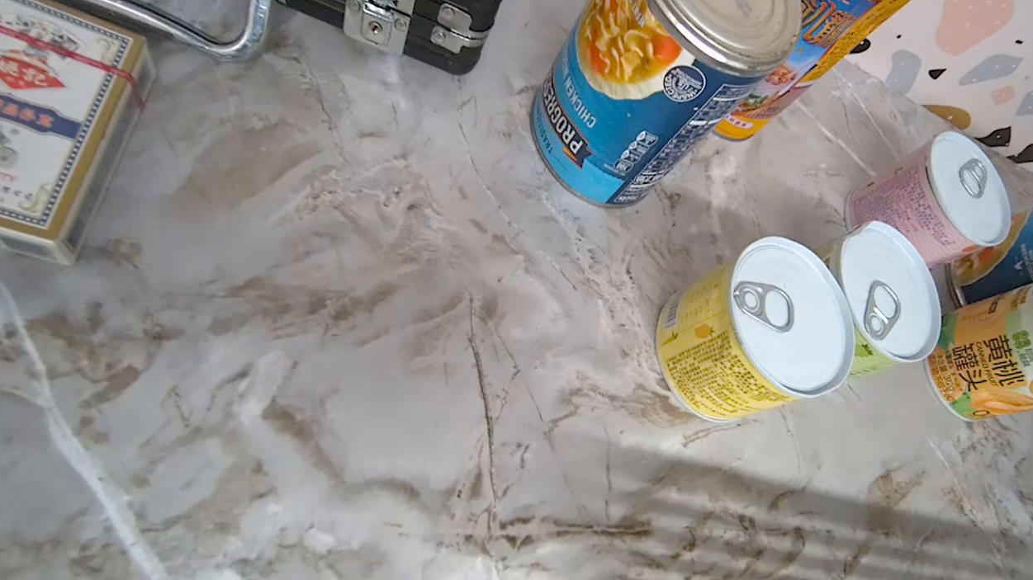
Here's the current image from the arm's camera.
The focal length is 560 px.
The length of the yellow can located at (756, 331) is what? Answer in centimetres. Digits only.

9.5

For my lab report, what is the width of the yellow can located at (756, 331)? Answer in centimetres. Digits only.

6.5

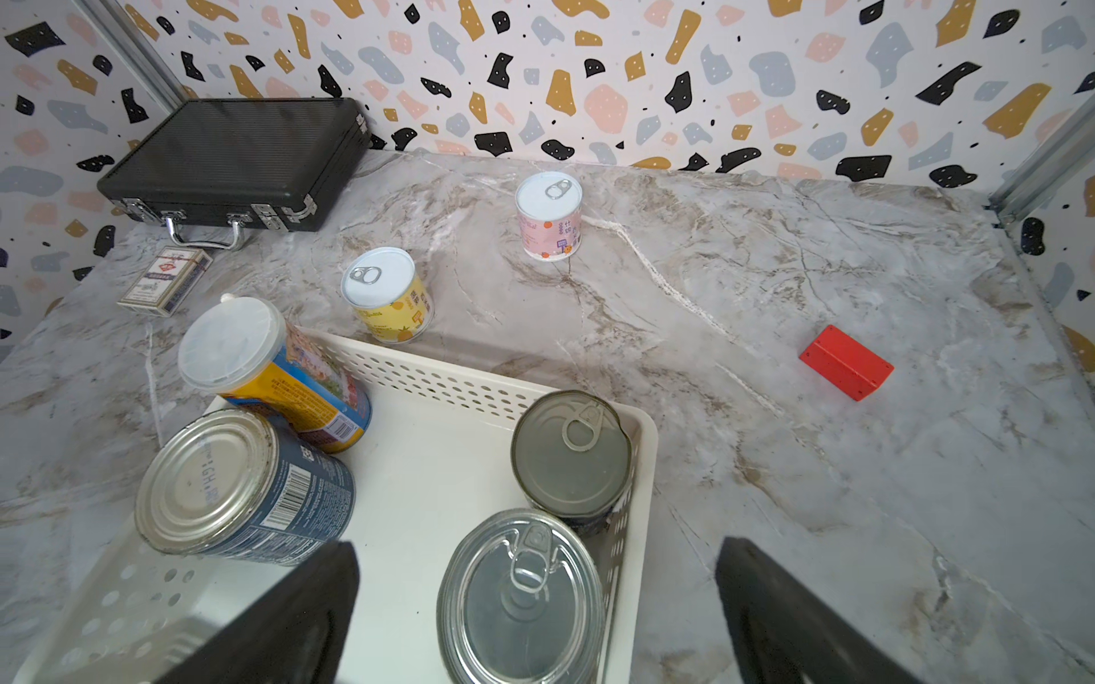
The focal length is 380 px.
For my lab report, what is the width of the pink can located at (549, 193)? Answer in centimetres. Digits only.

6.8

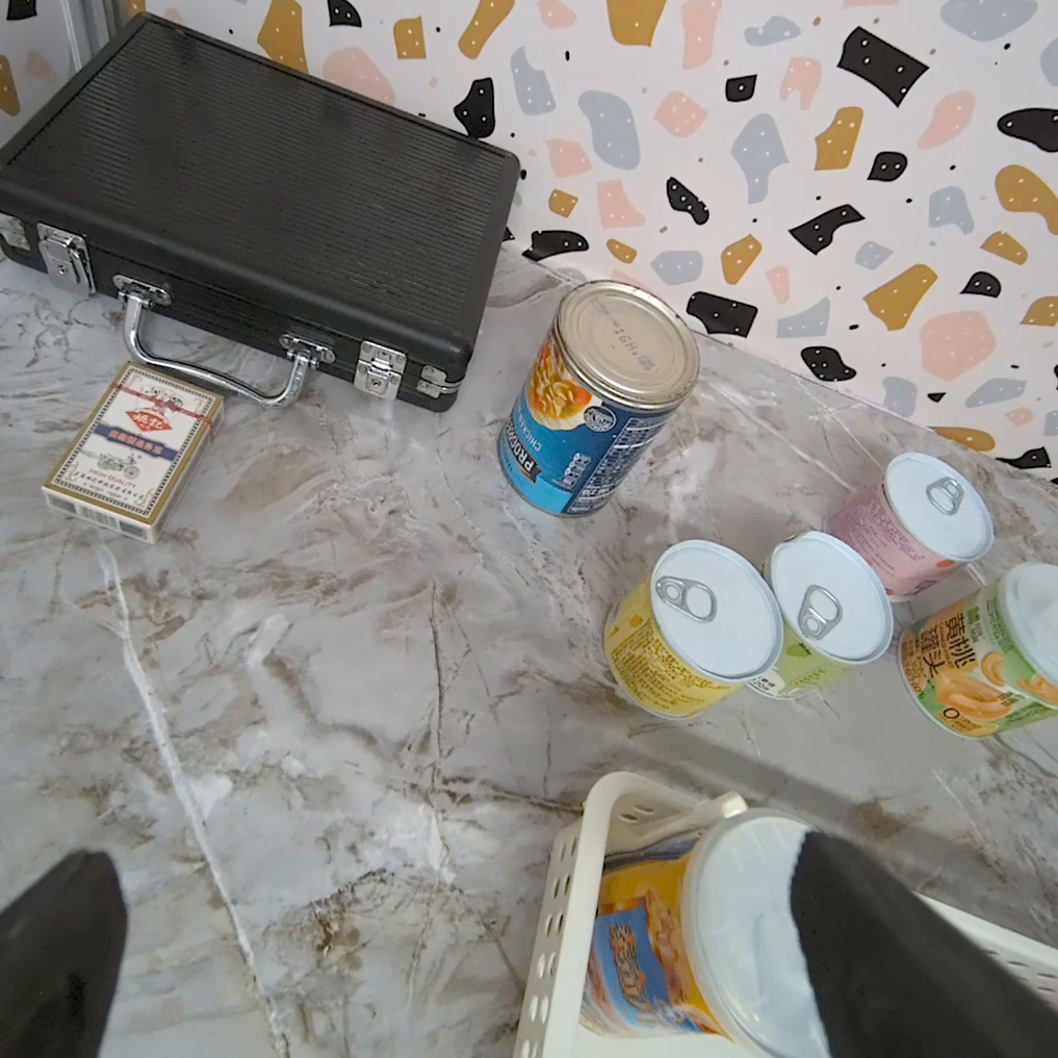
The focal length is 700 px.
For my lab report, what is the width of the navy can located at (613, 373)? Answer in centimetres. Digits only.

7.6

